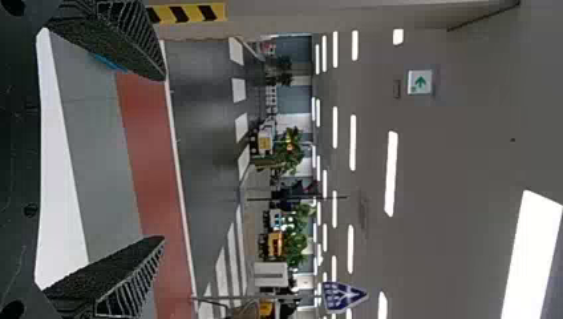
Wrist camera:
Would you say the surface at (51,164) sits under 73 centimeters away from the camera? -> yes
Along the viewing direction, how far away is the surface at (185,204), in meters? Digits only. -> 3.343
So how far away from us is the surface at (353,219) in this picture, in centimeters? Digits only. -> 671.5
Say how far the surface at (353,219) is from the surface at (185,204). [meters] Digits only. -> 4.481
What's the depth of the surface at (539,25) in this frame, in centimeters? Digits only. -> 170.5
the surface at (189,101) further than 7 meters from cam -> no
